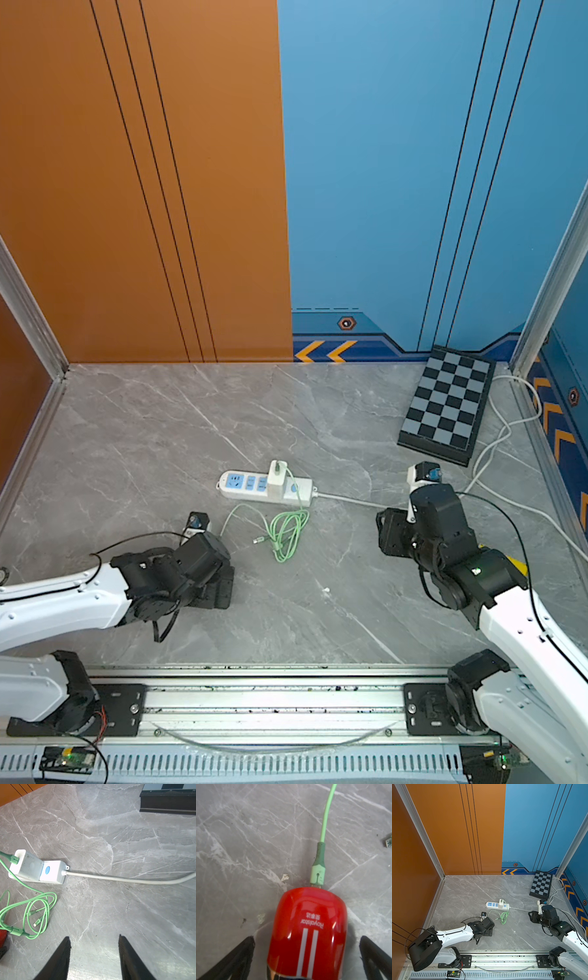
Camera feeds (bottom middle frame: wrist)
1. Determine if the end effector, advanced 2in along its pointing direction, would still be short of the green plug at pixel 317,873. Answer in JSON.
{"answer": false}
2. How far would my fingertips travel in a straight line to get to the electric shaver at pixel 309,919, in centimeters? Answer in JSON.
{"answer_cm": 3.5}
